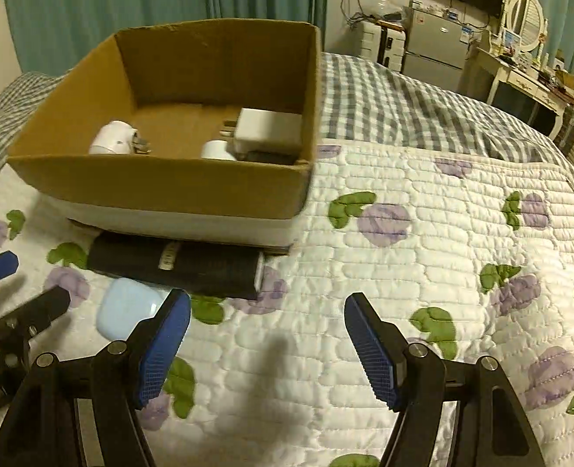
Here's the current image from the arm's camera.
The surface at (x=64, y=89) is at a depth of 15.0 cm.
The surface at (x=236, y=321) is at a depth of 17.3 cm.
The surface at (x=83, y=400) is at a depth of 12.2 cm.
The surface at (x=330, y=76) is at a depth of 32.3 cm.
